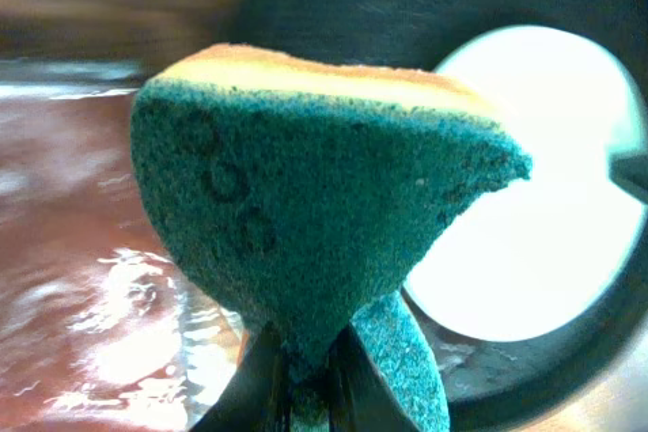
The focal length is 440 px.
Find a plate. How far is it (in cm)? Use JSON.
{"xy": [535, 188], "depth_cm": 29.0}
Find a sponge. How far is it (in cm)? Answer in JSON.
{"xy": [318, 188], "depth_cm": 7.0}
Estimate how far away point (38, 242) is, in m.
0.204
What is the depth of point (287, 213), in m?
0.071
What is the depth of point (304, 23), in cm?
22.3
